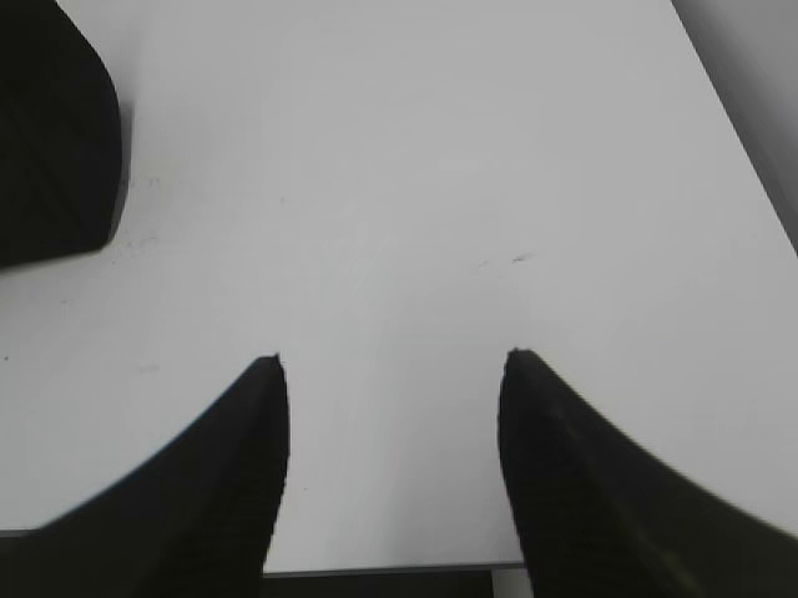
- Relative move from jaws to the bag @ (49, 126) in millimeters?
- Left: 196 millimeters, up: 5 millimeters, forward: 267 millimeters.
